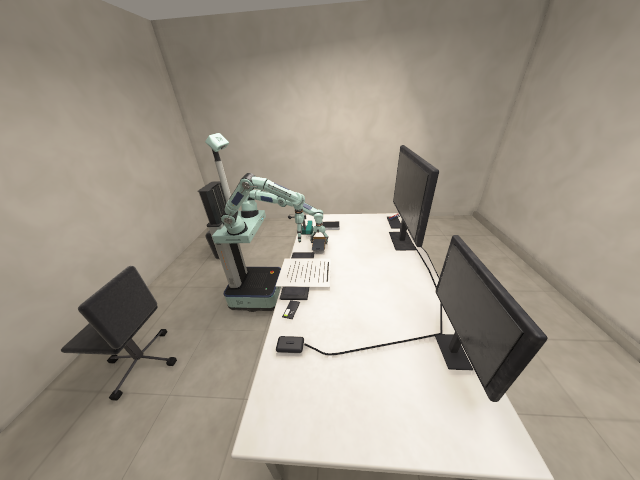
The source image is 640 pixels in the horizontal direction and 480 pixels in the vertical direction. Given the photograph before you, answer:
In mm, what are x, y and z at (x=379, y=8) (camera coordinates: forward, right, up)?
(2747, 725, 2821)

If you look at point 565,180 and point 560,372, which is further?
point 565,180

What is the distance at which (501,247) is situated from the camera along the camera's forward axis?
10.545 ft

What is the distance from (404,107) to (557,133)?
1.78 meters

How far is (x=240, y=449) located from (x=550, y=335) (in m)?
2.67

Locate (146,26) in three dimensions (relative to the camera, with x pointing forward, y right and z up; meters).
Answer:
(2.887, -2.222, 2.735)

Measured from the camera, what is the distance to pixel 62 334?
6.533 ft

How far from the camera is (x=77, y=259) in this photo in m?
2.11

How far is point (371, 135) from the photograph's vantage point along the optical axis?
3499mm

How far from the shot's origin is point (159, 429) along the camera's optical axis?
159.4 cm

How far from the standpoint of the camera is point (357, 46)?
9.675 ft

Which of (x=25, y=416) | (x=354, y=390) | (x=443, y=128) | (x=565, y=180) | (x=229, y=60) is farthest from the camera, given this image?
(x=443, y=128)

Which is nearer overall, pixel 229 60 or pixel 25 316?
pixel 25 316

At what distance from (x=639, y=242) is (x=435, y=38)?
2998mm

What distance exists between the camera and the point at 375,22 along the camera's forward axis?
281.6 cm

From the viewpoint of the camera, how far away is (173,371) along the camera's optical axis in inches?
76.34

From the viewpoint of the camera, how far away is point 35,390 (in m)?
1.81

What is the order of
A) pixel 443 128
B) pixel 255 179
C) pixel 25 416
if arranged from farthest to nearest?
1. pixel 443 128
2. pixel 25 416
3. pixel 255 179

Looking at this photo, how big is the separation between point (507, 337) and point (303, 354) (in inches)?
36.09

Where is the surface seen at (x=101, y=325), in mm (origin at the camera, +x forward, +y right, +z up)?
(1436, -1392, -545)

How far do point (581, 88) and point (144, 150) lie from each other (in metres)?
4.92

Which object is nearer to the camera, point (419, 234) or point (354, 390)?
point (354, 390)

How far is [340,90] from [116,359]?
4.03 meters
